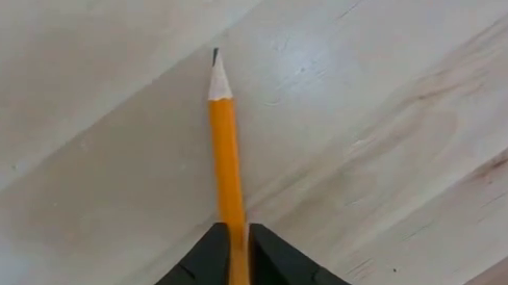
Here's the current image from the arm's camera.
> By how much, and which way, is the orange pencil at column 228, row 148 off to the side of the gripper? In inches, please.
left: 0.2
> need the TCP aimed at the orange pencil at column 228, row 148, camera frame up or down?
up
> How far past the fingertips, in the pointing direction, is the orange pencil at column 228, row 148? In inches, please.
0.2
